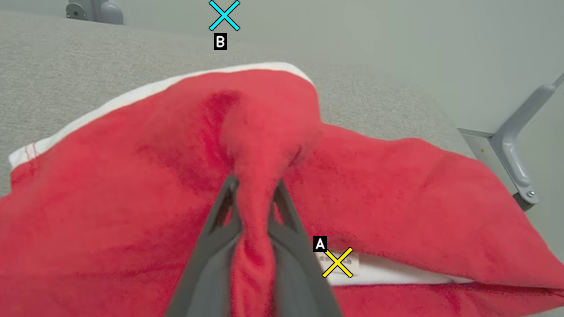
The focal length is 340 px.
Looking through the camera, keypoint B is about 64.9 cm away.
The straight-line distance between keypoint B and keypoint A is 58.7 cm.
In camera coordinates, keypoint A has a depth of 19.1 cm.
